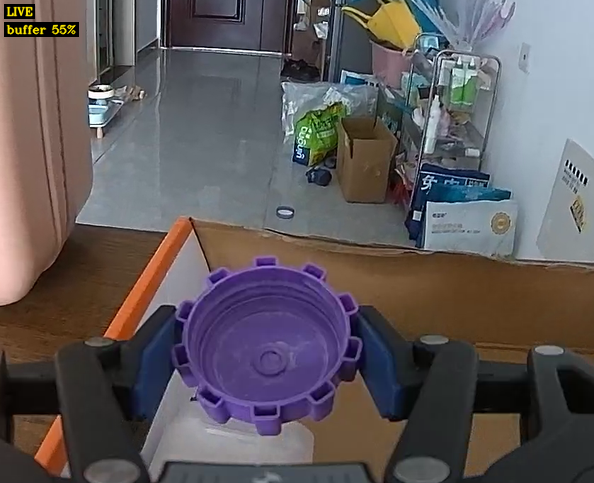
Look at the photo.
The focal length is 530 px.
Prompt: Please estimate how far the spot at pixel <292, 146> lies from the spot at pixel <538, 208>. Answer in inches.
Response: 54.2

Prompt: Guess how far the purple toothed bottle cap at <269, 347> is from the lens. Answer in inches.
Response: 5.8

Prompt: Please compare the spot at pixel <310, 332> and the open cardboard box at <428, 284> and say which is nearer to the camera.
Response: spot at pixel <310, 332>

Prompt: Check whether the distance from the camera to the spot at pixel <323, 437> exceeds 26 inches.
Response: no

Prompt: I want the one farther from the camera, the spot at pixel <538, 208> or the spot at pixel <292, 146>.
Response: spot at pixel <292, 146>

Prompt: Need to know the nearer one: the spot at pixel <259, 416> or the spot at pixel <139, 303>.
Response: spot at pixel <259, 416>

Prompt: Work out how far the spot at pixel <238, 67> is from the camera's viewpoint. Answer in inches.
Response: 154.9

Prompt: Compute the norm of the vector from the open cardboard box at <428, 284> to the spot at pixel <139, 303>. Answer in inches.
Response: 6.7

